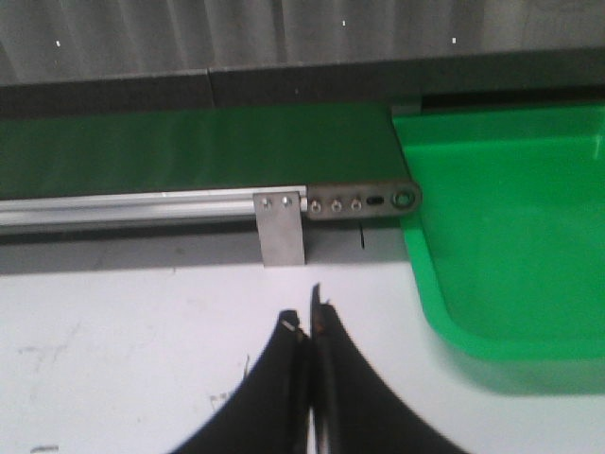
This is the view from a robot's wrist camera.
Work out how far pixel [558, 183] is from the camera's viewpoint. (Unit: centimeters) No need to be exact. about 44 centimeters
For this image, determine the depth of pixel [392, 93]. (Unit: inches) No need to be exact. about 19 inches
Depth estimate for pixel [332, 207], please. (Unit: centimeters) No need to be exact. about 33 centimeters
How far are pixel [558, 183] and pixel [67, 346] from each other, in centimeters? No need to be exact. about 44 centimeters
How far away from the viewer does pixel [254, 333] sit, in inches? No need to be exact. about 12 inches
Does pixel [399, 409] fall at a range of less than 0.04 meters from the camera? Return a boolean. false
